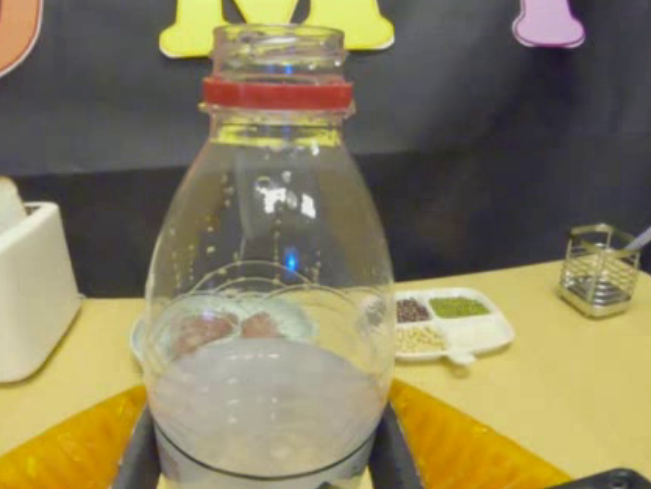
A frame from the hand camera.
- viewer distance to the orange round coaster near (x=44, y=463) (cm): 9.2
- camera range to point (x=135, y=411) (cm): 12.4
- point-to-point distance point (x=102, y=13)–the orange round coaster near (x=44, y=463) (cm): 69.9
